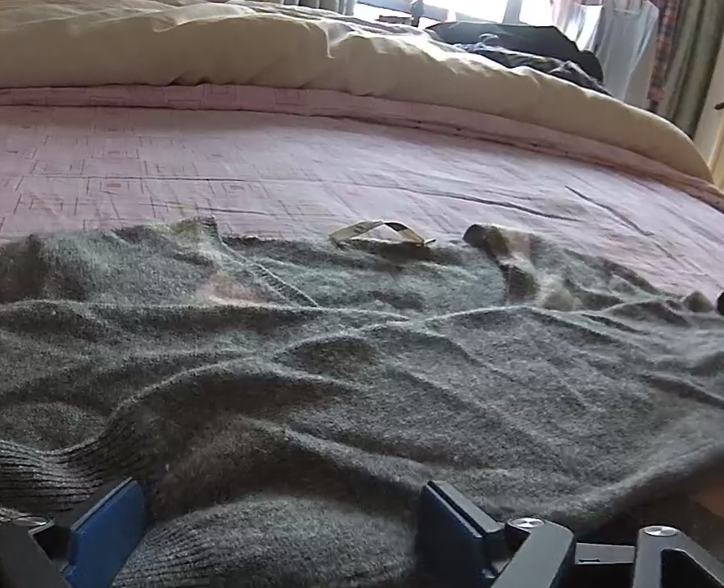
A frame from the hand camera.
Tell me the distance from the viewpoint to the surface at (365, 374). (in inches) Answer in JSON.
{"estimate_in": 7.9}
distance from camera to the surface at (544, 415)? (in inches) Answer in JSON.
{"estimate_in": 7.9}
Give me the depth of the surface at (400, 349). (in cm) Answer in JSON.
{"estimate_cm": 21.7}
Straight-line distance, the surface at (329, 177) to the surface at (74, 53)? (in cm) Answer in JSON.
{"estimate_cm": 32.3}
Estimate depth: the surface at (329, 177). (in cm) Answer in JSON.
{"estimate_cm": 44.0}
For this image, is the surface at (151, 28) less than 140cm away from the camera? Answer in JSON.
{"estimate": true}
